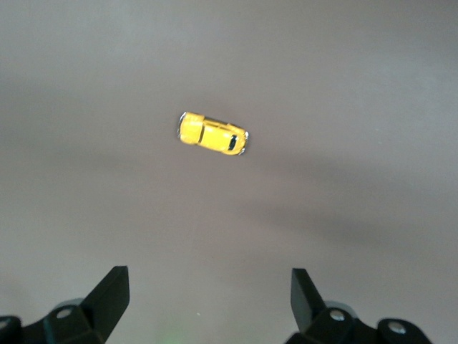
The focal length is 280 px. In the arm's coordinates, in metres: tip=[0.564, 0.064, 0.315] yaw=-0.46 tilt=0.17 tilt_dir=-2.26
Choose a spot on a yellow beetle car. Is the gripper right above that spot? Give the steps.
Yellow beetle car: pixel (201, 130)
Going straight down, the gripper lands at: (229, 155)
Error right in the image ≈ -0.042 m
Error up in the image ≈ 0.046 m
Image right, in the arm's axes = (cos(yaw), sin(yaw)) = (cos(-0.46), sin(-0.46)) = (0.896, -0.444)
Image up, in the arm's axes = (-sin(yaw), cos(yaw)) = (0.444, 0.896)
Move = error right · image right + error up · image up = -0.042 · (0.896, -0.444) + 0.046 · (0.444, 0.896) = (-0.017, 0.060) m
New position = tip + move = (0.564, 0.064) + (-0.017, 0.060) = (0.547, 0.124) m
Distance to move = √((-0.017)² + 0.060²) = 0.062 m
Lined up (within 0.02 m)? 0.062 ≥ 0.02, so no
